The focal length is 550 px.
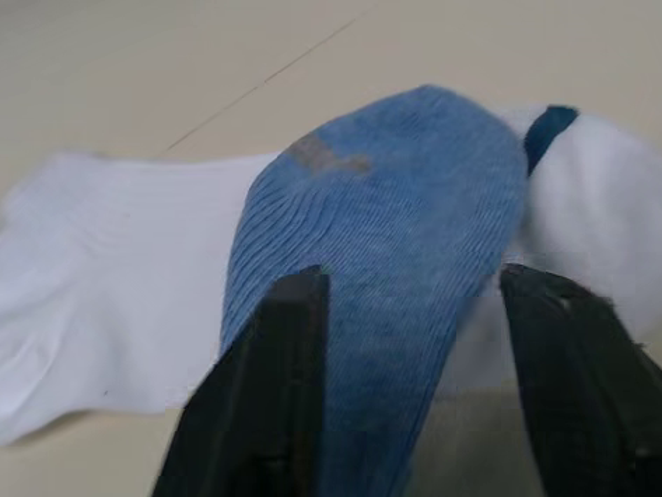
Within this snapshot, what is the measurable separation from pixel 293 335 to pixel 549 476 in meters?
0.042

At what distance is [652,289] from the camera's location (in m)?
0.116

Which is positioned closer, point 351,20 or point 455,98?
point 455,98

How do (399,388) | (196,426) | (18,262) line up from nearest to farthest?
(196,426) → (399,388) → (18,262)

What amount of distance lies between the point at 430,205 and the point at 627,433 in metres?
0.069

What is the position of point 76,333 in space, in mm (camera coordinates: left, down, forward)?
(79, 27, 178)

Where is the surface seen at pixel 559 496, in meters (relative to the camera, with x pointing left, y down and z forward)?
(-0.031, 0.034, 0.075)

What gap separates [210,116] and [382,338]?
14.9 cm

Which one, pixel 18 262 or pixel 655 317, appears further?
pixel 18 262

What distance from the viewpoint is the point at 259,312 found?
3.17 inches

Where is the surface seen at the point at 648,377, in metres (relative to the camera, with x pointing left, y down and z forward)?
(-0.038, 0.016, 0.064)

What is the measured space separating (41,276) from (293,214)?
0.117m

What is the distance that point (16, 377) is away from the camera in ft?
0.579

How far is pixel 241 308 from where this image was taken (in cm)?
12.2

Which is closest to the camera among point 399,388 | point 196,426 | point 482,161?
point 196,426

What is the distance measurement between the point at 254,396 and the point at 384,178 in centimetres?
7.2

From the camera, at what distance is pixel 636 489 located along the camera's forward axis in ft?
0.194

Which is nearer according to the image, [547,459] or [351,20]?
[547,459]

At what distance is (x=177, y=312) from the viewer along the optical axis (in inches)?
6.53

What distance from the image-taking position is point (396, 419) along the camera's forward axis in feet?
0.324

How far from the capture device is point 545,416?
79 mm

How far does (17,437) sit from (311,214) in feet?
0.369

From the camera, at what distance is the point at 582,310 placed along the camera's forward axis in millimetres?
76
